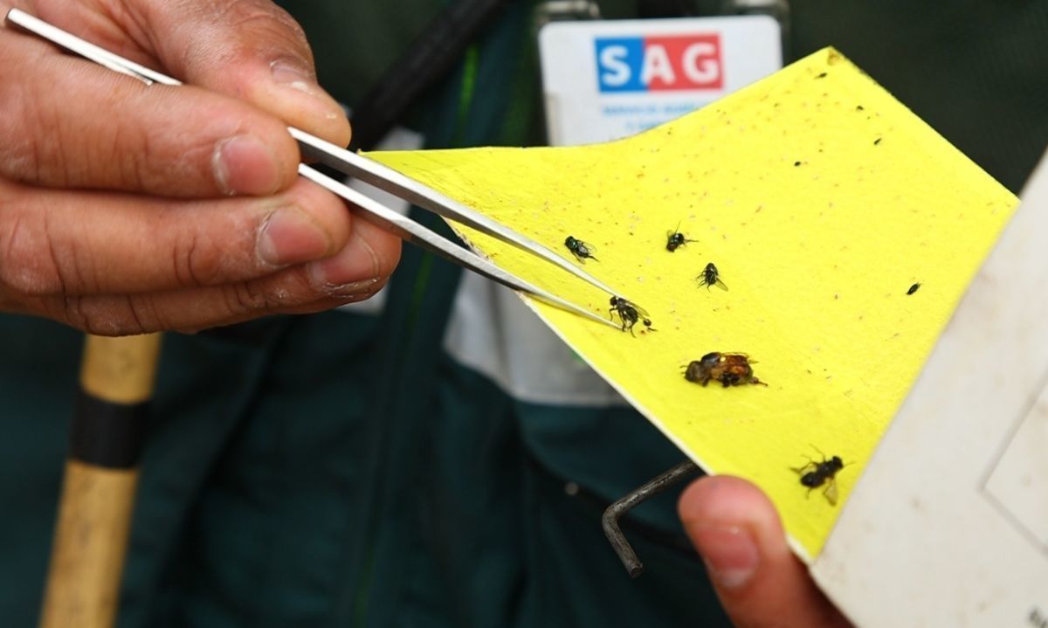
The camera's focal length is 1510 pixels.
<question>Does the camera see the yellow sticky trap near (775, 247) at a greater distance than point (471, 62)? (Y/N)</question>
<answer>N</answer>
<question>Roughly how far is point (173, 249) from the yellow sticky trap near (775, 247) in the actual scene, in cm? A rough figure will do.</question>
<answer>Just about 13 cm.</answer>
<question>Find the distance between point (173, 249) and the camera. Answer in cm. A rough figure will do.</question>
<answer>32 cm or so.</answer>
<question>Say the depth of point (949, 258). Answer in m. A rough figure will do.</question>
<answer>That's 0.31 m.</answer>
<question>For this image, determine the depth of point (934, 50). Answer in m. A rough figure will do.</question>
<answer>It's roughly 0.43 m from the lens.</answer>
